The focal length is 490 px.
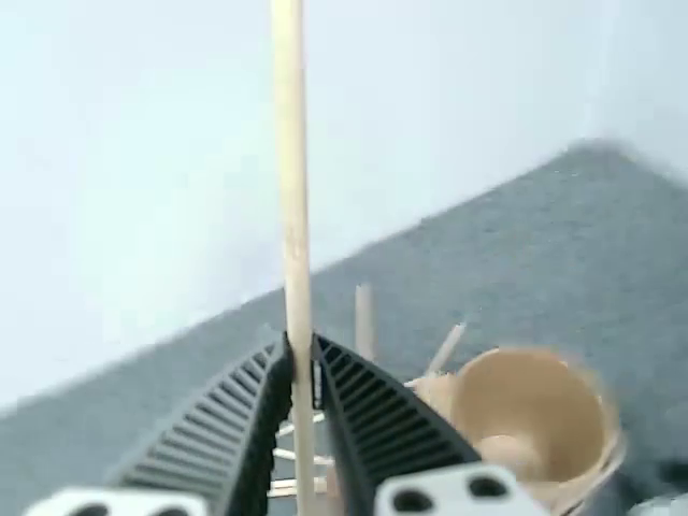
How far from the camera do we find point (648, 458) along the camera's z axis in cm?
43.4

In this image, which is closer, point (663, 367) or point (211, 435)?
point (211, 435)

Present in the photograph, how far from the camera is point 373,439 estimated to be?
0.288 ft

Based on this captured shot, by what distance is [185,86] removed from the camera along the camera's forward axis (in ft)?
1.525

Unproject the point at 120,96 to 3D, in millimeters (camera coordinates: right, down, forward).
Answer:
(-193, -143, 442)

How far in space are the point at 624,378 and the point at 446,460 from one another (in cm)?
50.0

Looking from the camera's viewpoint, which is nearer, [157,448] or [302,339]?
[157,448]

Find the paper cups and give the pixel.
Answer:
(526, 414)

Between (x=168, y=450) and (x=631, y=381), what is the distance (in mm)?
529

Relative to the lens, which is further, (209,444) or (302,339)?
(302,339)

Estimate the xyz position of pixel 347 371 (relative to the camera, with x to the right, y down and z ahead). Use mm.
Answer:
(3, 25, 106)

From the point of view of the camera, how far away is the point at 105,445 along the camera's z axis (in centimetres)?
46.3

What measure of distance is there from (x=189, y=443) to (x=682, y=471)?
1.635 feet

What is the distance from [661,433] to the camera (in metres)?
0.453

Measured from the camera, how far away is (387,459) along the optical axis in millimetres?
83

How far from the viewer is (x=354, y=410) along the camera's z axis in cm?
9.5

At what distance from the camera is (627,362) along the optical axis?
50.6cm
